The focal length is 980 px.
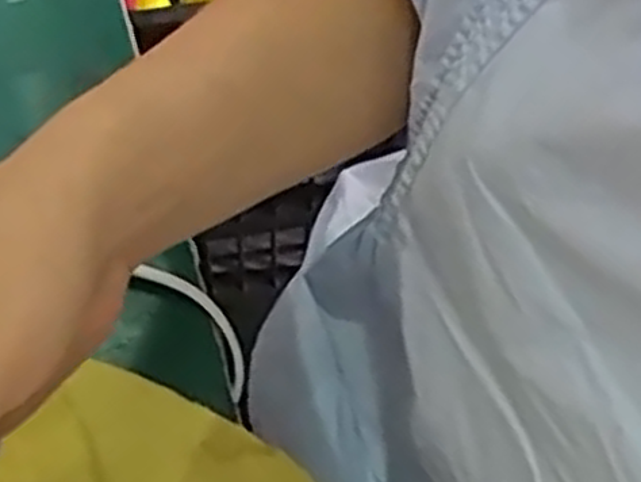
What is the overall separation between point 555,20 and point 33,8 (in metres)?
0.261

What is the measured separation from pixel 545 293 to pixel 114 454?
0.510 feet

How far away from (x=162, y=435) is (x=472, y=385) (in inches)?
4.12

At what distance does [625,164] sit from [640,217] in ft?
0.037

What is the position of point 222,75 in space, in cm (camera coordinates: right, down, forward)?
(-3.0, -5.1, 29.3)

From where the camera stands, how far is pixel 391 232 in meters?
0.359

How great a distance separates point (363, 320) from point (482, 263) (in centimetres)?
15.2

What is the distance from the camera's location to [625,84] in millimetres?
205

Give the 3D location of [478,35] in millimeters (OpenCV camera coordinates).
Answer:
(46, -60, 284)

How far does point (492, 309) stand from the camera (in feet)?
0.907

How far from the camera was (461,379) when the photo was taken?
12.20 inches

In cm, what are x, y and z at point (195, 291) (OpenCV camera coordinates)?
(-4.6, 1.8, 35.9)

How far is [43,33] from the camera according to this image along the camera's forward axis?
42.0 cm

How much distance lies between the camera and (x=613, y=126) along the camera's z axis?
8.14 inches

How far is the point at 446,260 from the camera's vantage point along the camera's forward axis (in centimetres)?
30.3

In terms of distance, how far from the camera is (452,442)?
1.063 ft

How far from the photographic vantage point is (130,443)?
32.9 cm

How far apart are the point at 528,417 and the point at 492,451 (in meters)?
0.028
